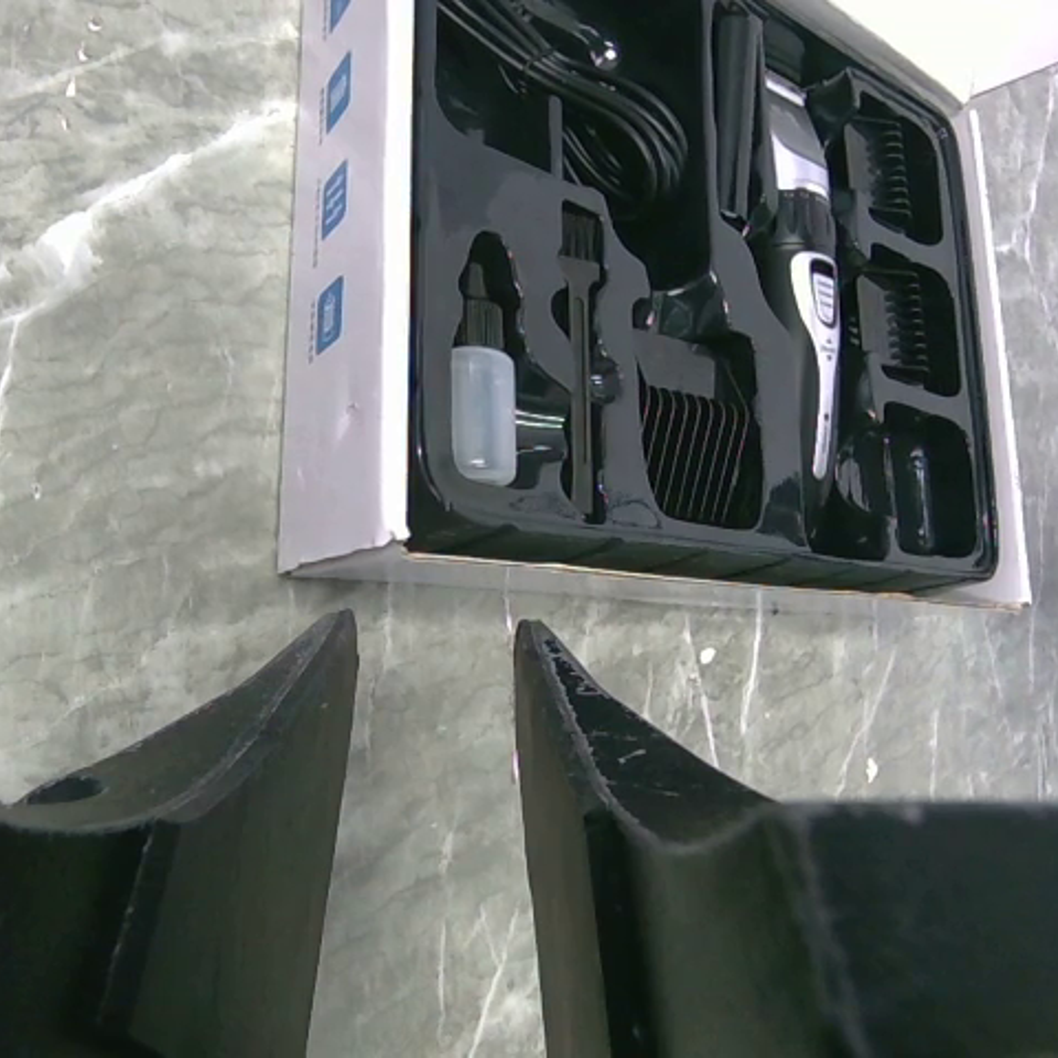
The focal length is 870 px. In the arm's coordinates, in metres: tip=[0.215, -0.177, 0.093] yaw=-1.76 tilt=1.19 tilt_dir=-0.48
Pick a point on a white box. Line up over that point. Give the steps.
White box: pixel (948, 54)
Spot straight below the gripper: (255, 660)
Error right in the image ~ 0.235 m
Error up in the image ~ 0.242 m
Image right, in the arm's axes = (cos(yaw), sin(yaw)) = (cos(-1.76), sin(-1.76)) = (-0.188, -0.982)
Image up, in the arm's axes = (-sin(yaw), cos(yaw)) = (0.982, -0.188)
Move = error right * image right + error up * image up = 0.235 * (-0.188, -0.982) + 0.242 * (0.982, -0.188) = (0.193, -0.276) m
Target = tip + move = (0.215, -0.177) + (0.193, -0.276) = (0.408, -0.453) m
Length of the move = sqrt(0.193**2 + (-0.276)**2) = 0.337 m
Lined up before moving (within 0.02 m)? 0.337 >= 0.02, so no
